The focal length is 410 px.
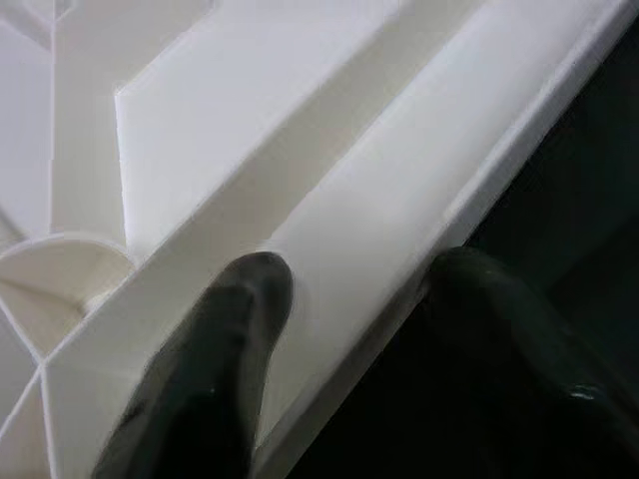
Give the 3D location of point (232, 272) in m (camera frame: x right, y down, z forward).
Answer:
(-0.019, 0.007, 0.083)

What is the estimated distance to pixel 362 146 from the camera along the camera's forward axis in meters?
0.137

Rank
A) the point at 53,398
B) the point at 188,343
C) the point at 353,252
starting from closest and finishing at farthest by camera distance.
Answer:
1. the point at 188,343
2. the point at 53,398
3. the point at 353,252

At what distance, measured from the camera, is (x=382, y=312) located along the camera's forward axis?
3.53 inches

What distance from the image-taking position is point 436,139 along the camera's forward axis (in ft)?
0.411

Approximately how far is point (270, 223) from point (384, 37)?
0.072m

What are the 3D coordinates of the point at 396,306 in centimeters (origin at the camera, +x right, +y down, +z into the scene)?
(1.7, 1.6, 9.2)

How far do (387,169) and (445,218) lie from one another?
4.0 cm

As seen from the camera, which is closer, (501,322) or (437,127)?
(501,322)

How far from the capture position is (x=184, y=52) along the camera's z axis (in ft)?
0.702

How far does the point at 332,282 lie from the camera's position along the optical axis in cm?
11.6

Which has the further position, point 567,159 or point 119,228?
point 119,228

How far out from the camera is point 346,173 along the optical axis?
0.437 feet

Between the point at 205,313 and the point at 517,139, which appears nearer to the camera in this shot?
the point at 205,313

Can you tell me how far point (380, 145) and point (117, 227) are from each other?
10.4 centimetres

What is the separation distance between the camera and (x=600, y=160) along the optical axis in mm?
107

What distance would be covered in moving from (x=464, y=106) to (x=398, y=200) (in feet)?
0.121

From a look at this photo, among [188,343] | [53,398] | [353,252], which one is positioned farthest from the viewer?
[353,252]

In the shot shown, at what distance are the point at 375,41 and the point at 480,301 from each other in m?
0.097

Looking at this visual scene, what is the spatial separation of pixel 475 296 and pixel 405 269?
18mm

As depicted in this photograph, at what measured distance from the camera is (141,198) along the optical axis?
169 millimetres

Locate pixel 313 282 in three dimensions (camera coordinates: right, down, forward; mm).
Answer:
(-3, 13, 118)

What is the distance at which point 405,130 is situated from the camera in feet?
0.436
